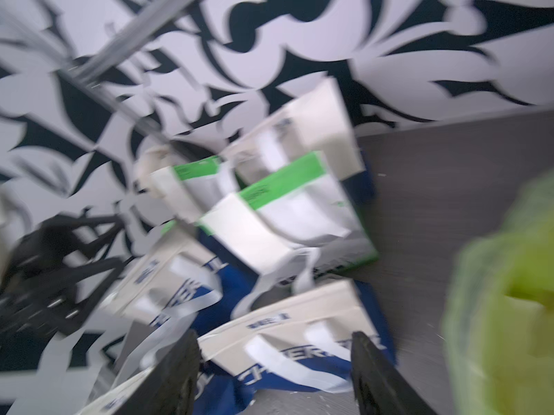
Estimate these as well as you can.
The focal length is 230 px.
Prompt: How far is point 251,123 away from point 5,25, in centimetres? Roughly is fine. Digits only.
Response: 61

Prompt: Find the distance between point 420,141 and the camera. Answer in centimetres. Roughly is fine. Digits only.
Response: 49

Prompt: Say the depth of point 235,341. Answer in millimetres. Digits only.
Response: 272

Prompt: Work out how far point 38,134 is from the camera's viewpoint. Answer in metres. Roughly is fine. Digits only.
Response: 0.63

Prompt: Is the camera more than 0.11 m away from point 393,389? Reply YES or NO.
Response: NO.

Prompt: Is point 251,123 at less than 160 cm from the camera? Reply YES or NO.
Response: YES.

